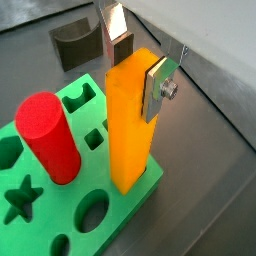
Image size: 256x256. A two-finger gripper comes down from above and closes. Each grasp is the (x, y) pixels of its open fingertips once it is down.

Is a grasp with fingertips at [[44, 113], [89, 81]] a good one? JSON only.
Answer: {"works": false, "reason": "finger_hits_object"}

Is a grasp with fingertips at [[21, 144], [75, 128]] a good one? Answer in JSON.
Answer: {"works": true}

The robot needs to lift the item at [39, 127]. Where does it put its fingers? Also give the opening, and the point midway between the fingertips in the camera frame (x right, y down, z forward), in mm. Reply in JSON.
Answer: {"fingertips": [[20, 154], [74, 114]], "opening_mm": 71, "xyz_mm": [-95, 4, 196]}

